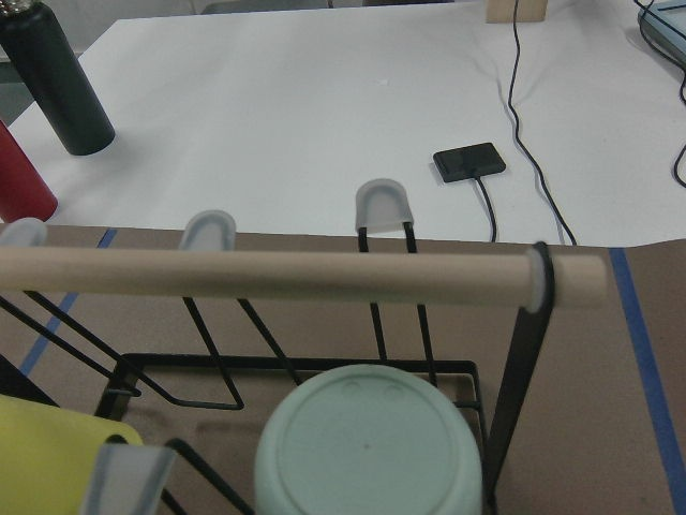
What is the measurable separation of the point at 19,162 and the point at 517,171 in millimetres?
568

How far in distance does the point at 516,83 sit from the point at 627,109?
0.488 feet

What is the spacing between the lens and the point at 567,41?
0.765 metres

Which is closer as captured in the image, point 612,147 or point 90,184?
point 612,147

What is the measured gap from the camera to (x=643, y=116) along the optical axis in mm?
623

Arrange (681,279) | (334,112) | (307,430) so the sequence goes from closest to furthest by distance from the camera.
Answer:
(307,430)
(681,279)
(334,112)

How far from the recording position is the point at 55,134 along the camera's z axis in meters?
0.739

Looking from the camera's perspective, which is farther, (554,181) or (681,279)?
(554,181)

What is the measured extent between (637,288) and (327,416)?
0.282 meters

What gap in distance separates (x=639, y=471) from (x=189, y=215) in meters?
0.497

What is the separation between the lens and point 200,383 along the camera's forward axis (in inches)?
12.58

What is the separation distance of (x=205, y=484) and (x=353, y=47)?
2.397ft

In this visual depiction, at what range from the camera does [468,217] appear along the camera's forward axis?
1.764 feet

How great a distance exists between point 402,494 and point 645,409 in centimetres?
22.6

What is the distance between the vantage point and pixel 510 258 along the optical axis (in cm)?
13.4

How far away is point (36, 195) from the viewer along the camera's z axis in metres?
0.589

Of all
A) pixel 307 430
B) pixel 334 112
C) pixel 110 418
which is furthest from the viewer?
pixel 334 112

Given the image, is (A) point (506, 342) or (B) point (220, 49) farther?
(B) point (220, 49)

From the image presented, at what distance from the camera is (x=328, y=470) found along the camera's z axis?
123 millimetres

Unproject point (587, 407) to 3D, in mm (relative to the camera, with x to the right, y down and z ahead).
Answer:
(140, 84, 283)

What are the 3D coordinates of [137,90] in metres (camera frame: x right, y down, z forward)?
(-0.331, -0.272, 0.802)

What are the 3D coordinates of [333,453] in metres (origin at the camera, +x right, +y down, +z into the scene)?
(-0.002, 0.049, 0.126)

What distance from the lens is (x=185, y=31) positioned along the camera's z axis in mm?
937
